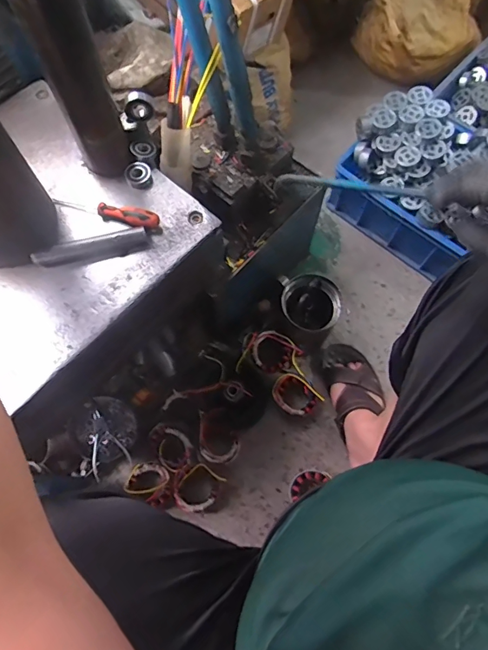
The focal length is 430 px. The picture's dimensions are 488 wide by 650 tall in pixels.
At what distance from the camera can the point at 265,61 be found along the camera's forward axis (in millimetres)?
1039

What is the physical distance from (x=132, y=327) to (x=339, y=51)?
1.088 m

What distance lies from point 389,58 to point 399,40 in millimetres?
81

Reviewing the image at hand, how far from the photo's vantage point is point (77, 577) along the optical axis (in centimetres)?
23.5

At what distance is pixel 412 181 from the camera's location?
957 millimetres

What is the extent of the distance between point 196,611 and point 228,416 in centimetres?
44.6

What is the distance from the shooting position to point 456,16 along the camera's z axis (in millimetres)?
1181

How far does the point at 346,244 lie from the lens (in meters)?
1.088

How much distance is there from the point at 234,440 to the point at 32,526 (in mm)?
683

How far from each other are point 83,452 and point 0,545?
0.675 m

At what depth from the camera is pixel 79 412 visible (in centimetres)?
86.3

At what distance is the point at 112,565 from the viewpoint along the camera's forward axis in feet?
1.469

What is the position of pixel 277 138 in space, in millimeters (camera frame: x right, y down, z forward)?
(58, -321, 742)

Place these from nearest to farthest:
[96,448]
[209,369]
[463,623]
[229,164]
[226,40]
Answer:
[463,623] → [226,40] → [229,164] → [96,448] → [209,369]

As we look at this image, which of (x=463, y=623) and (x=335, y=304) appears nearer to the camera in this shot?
(x=463, y=623)

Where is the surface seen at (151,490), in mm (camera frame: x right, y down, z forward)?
(-181, 326, 851)

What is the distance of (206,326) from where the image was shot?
879 millimetres

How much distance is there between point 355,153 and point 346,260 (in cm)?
25.0

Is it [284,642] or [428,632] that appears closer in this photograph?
[428,632]

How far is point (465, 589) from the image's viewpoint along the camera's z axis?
0.922 feet

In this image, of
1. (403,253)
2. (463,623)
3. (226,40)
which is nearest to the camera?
(463,623)

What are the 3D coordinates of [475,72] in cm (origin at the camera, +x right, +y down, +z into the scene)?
(61.6, -67.3, 115.3)

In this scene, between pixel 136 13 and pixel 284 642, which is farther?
pixel 136 13
